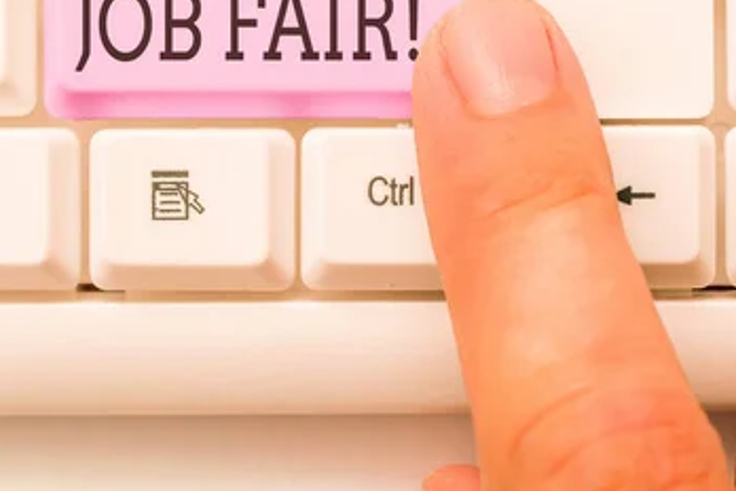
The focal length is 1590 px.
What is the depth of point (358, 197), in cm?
17.5
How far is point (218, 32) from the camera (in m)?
0.176
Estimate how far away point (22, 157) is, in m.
0.175
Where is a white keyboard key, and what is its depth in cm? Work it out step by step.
Location: (193, 210)
Edge pixels: (89, 210), (295, 210)
Size in pixels = 295 - 89 = 206 px
True size ~ 2.3 cm
Depth = focal length * true size / size in pixels = 1590 * 2.3 / 206 = 17.8 cm
